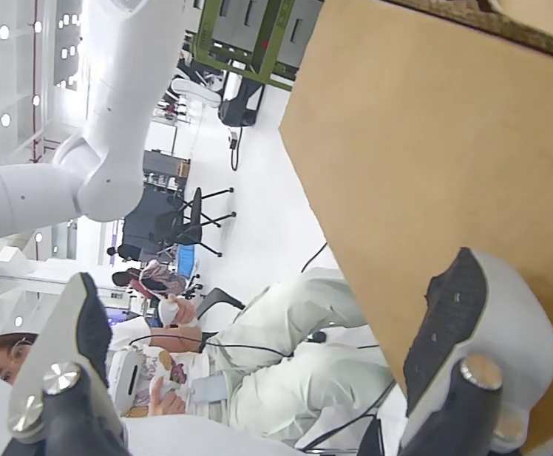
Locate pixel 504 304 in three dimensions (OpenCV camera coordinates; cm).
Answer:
(5.0, 1.7, 7.6)

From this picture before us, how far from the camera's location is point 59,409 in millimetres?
68

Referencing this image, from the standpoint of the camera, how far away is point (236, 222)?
3.365 metres

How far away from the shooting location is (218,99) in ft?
11.109

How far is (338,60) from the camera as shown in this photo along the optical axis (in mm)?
237

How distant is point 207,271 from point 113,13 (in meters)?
3.834

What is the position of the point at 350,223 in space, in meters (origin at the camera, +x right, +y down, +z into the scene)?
(0.037, -0.003, 0.187)

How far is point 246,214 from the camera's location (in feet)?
10.166

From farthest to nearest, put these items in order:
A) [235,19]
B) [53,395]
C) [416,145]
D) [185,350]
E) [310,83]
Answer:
[235,19] → [185,350] → [310,83] → [416,145] → [53,395]

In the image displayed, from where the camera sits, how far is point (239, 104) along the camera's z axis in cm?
317.2

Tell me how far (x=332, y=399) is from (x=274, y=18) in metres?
1.637

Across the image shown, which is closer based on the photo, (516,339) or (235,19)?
(516,339)

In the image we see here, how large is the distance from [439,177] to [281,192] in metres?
2.320

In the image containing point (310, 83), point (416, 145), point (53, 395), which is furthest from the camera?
point (310, 83)

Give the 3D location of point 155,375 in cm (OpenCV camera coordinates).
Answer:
(-32.8, 38.8, 89.1)

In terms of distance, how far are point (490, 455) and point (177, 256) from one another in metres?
4.171

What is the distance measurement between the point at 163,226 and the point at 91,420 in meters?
3.886

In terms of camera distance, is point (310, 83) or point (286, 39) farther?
point (286, 39)

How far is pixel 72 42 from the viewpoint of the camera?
567.6 cm

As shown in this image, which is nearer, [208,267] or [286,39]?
[286,39]

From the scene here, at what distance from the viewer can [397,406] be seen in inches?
25.27

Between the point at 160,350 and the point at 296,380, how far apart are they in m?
0.443

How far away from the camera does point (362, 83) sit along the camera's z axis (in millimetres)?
205
